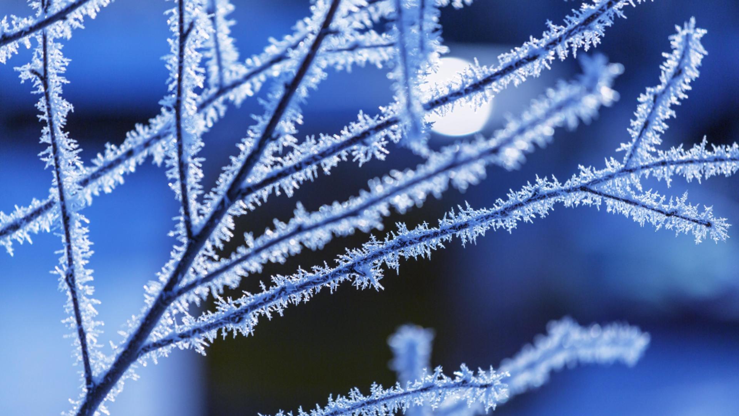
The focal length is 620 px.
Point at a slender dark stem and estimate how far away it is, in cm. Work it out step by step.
Location: (402, 245)
Opposite edges: (145, 347), (681, 160)
Apparent size = sqrt((681 - 145)^2 + (347 - 160)^2) = 568 px
Real size ≈ 13.6 cm
Depth = focal length * real size / apparent size = 620 * 13.6 / 568 = 14.8 cm
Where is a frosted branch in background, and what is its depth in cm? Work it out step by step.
Location: (420, 178)
Opposite edges: (176, 293), (620, 71)
Apparent size = sqrt((620 - 176)^2 + (293 - 71)^2) = 496 px
Real size ≈ 10.6 cm
Depth = focal length * real size / apparent size = 620 * 10.6 / 496 = 13.2 cm
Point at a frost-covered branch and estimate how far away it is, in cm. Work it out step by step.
Location: (461, 230)
Opposite edges: (142, 350), (736, 168)
Apparent size = sqrt((736 - 142)^2 + (350 - 168)^2) = 621 px
Real size ≈ 15.2 cm
Depth = focal length * real size / apparent size = 620 * 15.2 / 621 = 15.2 cm
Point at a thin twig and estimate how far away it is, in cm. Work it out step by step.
Location: (66, 220)
Opposite edges: (42, 33), (89, 388)
Apparent size = sqrt((89 - 42)^2 + (388 - 33)^2) = 358 px
Real size ≈ 8.8 cm
Depth = focal length * real size / apparent size = 620 * 8.8 / 358 = 15.2 cm
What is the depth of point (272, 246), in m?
0.14
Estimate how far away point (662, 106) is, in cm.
15.3
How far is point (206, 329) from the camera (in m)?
0.15
